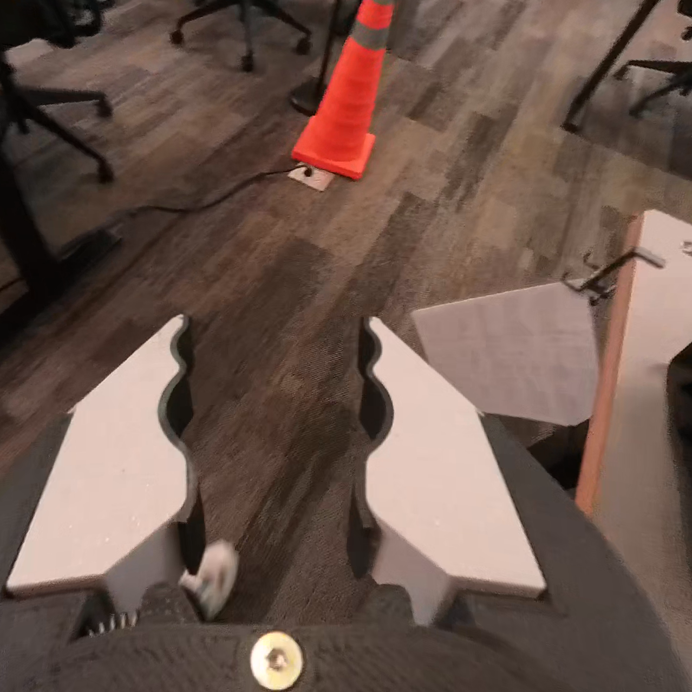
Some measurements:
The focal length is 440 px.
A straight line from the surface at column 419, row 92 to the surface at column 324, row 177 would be 0.89 meters long.
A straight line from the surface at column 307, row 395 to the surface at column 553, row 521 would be 1.19 meters long.
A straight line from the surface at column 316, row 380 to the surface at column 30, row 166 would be 1.29 meters long.
